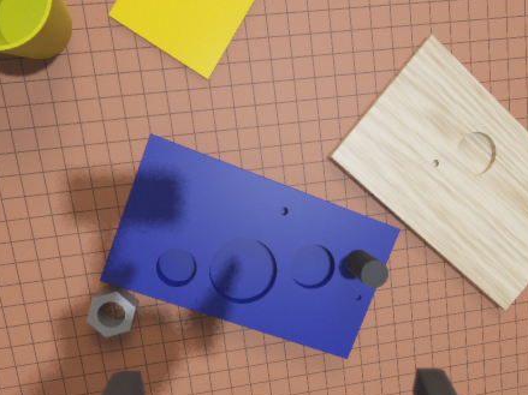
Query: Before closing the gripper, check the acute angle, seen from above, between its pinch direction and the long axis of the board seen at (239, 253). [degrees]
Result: About 21 degrees
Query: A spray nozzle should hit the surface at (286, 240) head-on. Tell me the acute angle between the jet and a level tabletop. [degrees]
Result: About 90 degrees
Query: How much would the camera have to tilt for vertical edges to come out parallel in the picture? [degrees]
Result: About 83 degrees
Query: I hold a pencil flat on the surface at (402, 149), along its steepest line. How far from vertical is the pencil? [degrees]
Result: About 90 degrees
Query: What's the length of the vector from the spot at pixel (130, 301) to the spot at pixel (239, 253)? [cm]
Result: About 9 cm
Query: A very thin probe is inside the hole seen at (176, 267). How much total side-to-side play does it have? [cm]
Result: About 3 cm
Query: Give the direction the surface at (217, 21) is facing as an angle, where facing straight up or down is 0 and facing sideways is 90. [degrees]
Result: About 0 degrees
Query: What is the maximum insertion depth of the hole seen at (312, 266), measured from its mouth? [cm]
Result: About 1 cm
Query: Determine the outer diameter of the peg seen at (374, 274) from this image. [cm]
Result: About 2 cm
